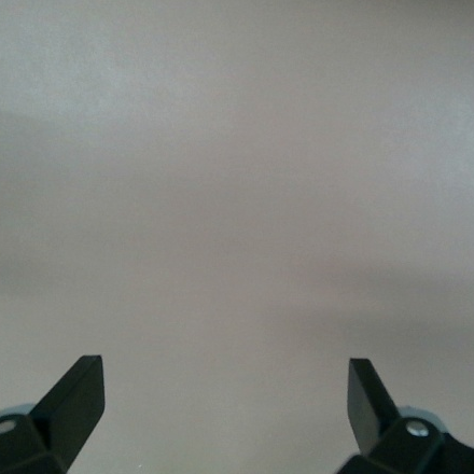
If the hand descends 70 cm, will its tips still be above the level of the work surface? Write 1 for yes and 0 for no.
0
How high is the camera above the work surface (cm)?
57.3 cm
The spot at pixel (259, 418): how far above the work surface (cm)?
0.0 cm
